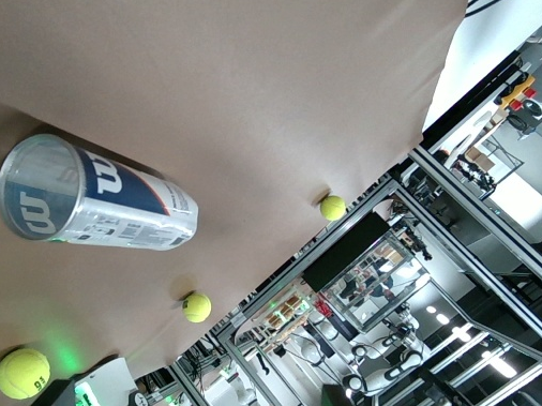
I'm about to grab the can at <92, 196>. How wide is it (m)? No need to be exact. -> 0.07 m
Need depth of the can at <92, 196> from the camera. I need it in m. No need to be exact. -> 0.30 m
